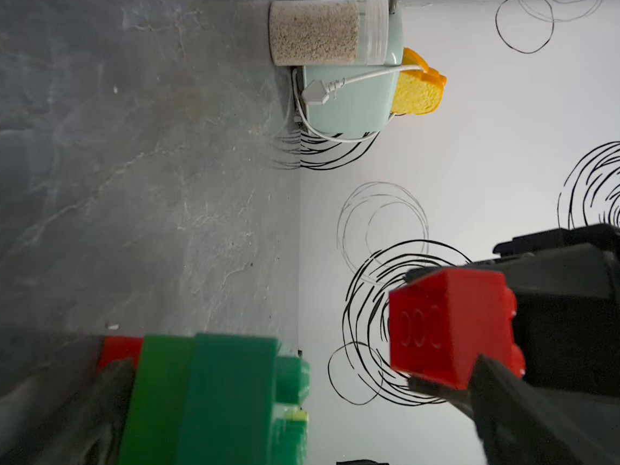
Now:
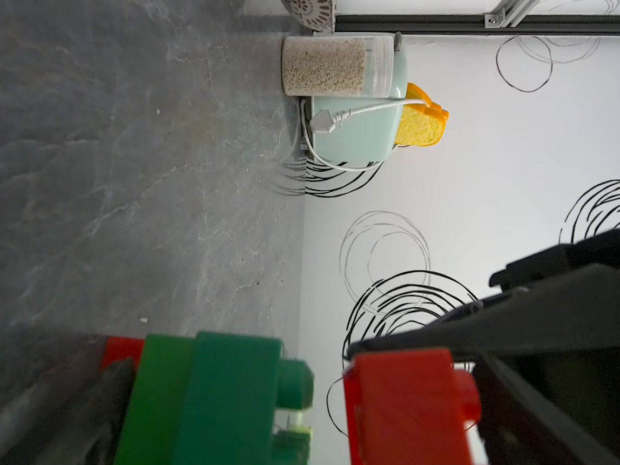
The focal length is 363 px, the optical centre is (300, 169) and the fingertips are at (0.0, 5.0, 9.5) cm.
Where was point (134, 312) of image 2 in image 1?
[99, 321]
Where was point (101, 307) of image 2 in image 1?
[53, 323]
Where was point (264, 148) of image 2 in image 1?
[252, 123]
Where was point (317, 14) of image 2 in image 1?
out of view
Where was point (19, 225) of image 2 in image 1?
out of view
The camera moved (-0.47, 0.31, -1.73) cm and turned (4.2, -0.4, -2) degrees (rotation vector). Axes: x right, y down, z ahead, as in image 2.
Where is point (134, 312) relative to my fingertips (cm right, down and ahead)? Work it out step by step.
Same point in image 1: (99, 321)
Lens distortion: small
Corrected for the turn = (99, 321) rotated by (-4.2, 0.4, 2) degrees = (90, 345)
Disparity in x = 90 - 134 = -44 px
Pixels from centre = 90 - 300 = -210 px
Depth = (focal length * move right - pixels from centre * move ahead) / disparity = (363 * (-0.47) - (-210) * (-1.73)) / (-44) = (-170.61 - 363.3) / (-44) = -533.91 / (-44) = 12.1 cm
Right of the camera ≈ -5.5 cm
Down from the camera ≈ 4.5 cm
Offset = (right, down, depth) - fingertips = (-5.5, 4.5, 12.1) - (0.0, 5.0, 9.5) = (-5.5, -0.5, 2.6) cm
Would the fingertips close on that exact spot? no
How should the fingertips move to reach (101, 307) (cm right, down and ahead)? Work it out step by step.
Same point in image 1: (53, 323)
Lens distortion: small
Corrected for the turn = (53, 323) rotated by (-4.2, 0.4, 2) degrees = (43, 346)
Disparity in x = 43 - 101 = -58 px
Pixels from centre = 43 - 300 = -257 px
Depth = (focal length * move right - pixels from centre * move ahead) / disparity = (363 * (-0.47) - (-257) * (-1.73)) / (-58) = (-170.61 - 444.61) / (-58) = -615.22 / (-58) = 10.6 cm
Right of the camera ≈ -5.8 cm
Down from the camera ≈ 3.8 cm
Offset = (right, down, depth) - fingertips = (-5.8, 3.8, 10.6) - (0.0, 5.0, 9.5) = (-5.8, -1.2, 1.1) cm
Would the fingertips close on that exact spot? no
